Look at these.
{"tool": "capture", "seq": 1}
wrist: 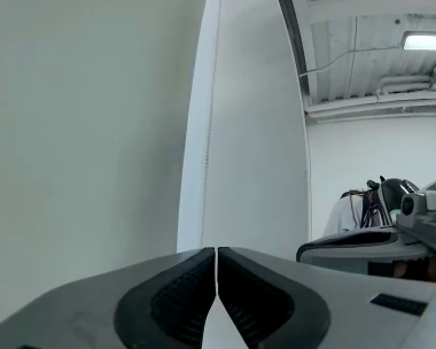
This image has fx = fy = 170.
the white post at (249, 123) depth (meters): 0.26
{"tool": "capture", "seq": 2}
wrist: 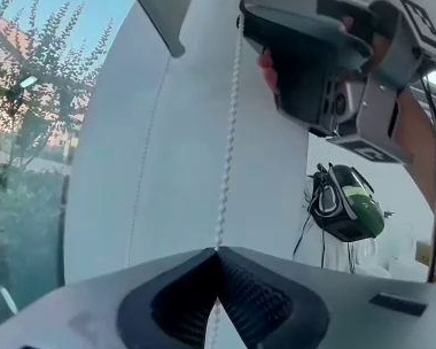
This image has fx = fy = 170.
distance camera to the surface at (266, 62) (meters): 0.14
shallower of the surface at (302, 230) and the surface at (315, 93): surface at (315, 93)
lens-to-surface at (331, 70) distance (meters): 0.13
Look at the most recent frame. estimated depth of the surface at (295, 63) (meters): 0.13
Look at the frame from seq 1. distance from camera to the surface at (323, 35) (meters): 1.27
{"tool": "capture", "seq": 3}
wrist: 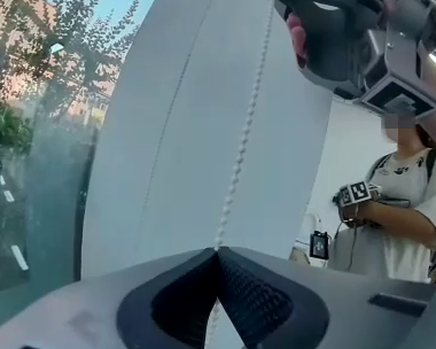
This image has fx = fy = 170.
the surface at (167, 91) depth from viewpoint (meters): 0.27
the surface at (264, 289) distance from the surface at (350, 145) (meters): 2.85
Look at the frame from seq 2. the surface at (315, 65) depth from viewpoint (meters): 0.13
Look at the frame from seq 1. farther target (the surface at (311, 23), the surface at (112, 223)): surface at (311, 23)
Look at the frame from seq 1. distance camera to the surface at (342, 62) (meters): 1.57
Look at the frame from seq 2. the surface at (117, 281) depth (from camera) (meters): 0.06
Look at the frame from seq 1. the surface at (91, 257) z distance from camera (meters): 0.15
